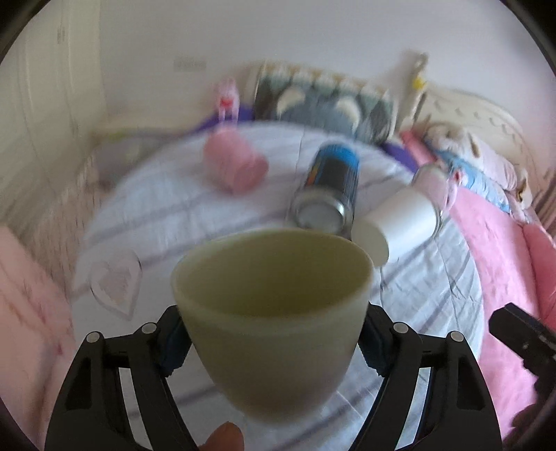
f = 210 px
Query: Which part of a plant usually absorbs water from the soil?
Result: The roots
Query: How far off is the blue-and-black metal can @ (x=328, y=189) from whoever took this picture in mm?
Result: Approximately 192 millimeters.
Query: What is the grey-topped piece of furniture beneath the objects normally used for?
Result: It is a table, normally used for putting things on.
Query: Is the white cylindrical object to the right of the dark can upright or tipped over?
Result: Tipped over on its side
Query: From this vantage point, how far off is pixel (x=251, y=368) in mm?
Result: The depth is 63 millimeters.
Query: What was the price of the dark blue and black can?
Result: I can't tell the price of the can from the photo.
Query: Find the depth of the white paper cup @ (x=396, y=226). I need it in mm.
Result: It's roughly 178 millimeters from the lens.
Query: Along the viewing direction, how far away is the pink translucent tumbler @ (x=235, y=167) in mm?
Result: About 226 millimeters from the camera.
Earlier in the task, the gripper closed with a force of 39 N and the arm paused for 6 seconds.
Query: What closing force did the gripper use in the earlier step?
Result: 39 N
